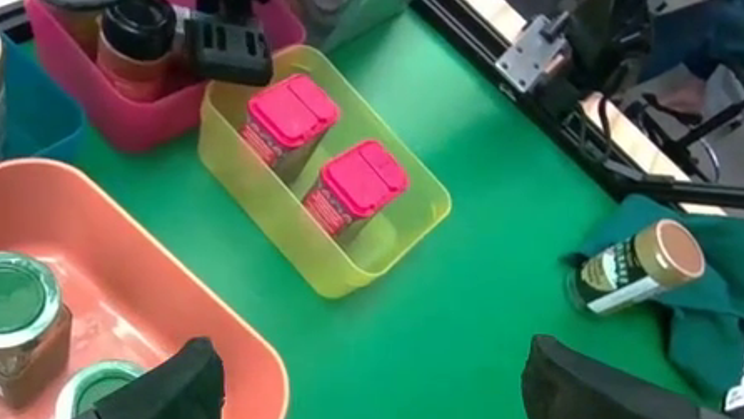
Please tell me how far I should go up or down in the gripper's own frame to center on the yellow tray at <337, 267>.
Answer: Down: 7.8 centimetres.
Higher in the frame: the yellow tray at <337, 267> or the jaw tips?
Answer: The yellow tray at <337, 267>.
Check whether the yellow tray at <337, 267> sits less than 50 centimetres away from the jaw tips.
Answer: Yes.
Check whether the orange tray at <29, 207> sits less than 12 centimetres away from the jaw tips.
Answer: No.
